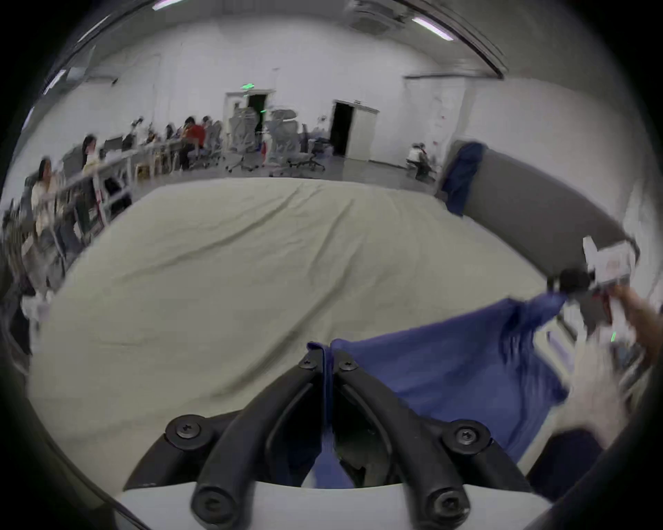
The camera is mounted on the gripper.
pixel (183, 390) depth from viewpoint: 18.5 centimeters
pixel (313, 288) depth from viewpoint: 38.7 centimeters
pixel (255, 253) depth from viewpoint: 44.9 centimeters
